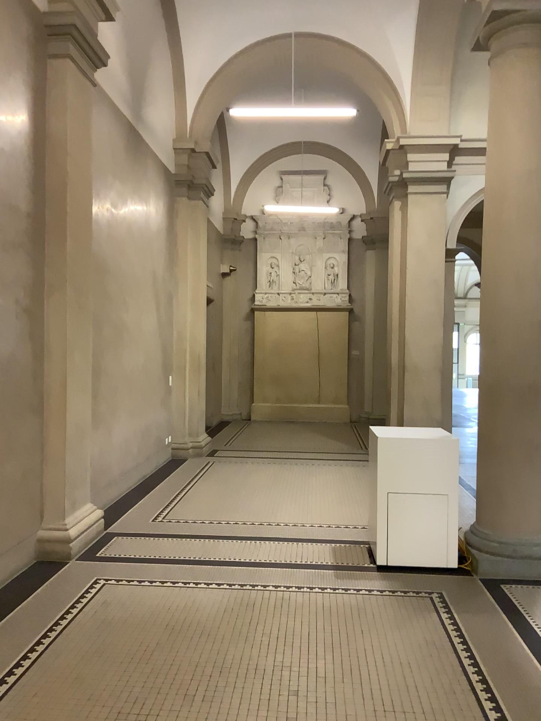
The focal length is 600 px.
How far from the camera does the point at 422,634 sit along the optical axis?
3.45 metres

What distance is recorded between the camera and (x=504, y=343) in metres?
4.51

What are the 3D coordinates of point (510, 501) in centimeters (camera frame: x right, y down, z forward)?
(179, 111, 447)

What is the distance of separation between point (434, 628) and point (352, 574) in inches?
36.0

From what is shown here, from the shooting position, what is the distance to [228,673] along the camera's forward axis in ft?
9.91

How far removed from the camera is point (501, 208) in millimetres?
4523

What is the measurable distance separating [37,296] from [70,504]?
1682 mm

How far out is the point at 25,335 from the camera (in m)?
4.39

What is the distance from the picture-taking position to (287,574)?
4324 mm

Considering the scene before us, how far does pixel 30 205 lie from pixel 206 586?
9.99 ft

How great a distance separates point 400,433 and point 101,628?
2.50 meters

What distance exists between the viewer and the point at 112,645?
328cm

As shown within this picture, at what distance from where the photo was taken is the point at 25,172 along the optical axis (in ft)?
14.4

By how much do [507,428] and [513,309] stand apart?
883 millimetres

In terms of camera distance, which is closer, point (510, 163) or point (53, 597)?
point (53, 597)

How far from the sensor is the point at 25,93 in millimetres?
4402

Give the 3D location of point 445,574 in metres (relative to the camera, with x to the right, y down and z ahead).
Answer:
(1.30, 1.64, 4.43)

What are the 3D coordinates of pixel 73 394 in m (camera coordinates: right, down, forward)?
(-1.57, 0.33, 4.81)

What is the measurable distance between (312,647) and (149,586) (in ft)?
4.39
